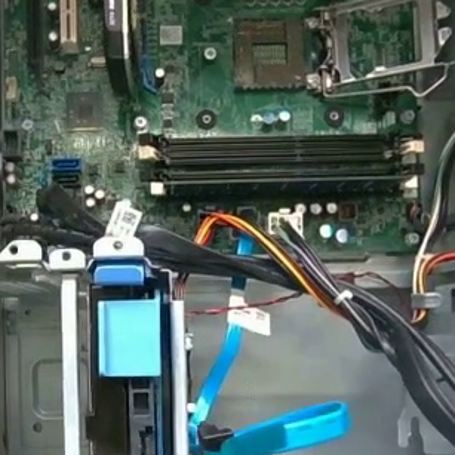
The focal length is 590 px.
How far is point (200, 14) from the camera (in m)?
0.346
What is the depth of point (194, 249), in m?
0.276
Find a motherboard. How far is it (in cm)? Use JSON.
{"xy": [165, 89], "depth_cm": 34.5}
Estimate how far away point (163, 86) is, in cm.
34.5
